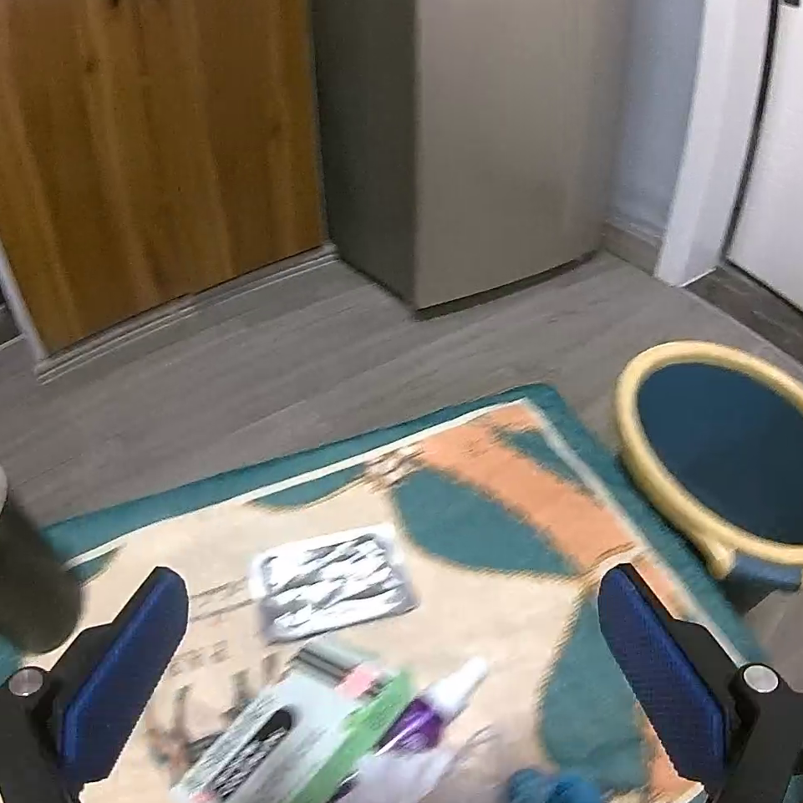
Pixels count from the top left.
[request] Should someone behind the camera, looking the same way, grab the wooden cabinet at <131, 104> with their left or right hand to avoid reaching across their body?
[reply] left
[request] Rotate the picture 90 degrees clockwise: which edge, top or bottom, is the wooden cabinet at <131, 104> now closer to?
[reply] top
